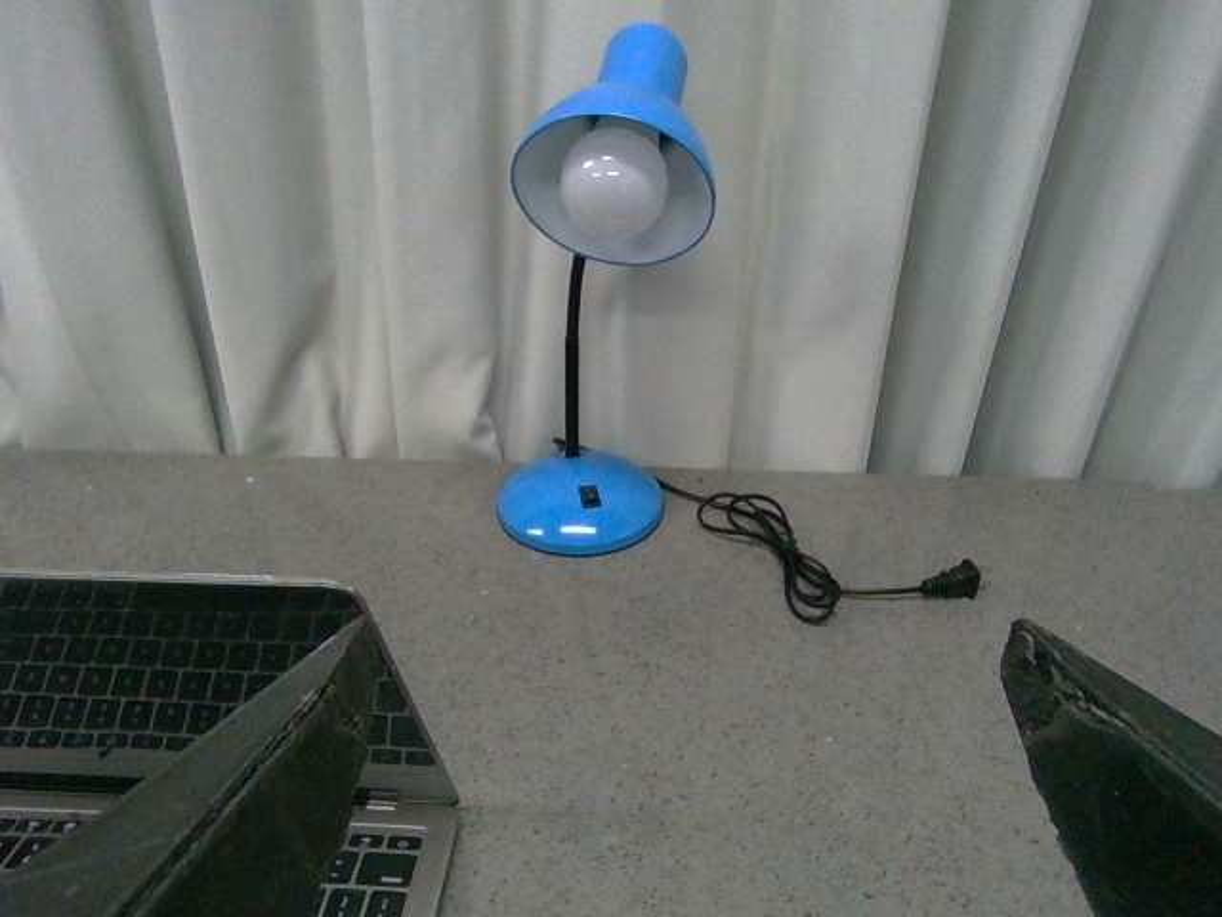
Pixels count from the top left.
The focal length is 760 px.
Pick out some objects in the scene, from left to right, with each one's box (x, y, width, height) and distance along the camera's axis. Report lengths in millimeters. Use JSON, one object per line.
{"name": "silver laptop", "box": [0, 573, 458, 344], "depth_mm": 393}
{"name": "blue desk lamp", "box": [498, 23, 218, 533], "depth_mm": 410}

